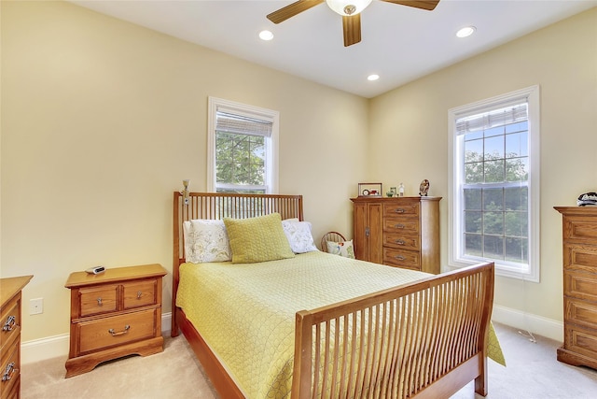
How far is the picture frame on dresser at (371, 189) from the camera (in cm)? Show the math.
Edge pixels: (358, 189), (382, 189)
Real span ≈ 38.5 cm
Span in pixels = 382 − 358 = 24 px
Focal length ≈ 270 px
Depth = focal length × real span / span in pixels = 270 × 38.5 / 24 = 433.1 cm
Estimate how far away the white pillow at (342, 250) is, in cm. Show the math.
Edge pixels: (327, 249), (353, 249)
Real span ≈ 35.8 cm
Span in pixels = 353 − 327 = 26 px
Depth = focal length × real span / span in pixels = 270 × 35.8 / 26 = 371.8 cm
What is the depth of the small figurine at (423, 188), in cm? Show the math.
Edge pixels: (426, 179), (422, 196)
Real span ≈ 23.4 cm
Span in pixels = √((426 − 422)² + (196 − 179)²) = 17 px
Depth = focal length × real span / span in pixels = 270 × 23.4 / 17 = 371.6 cm
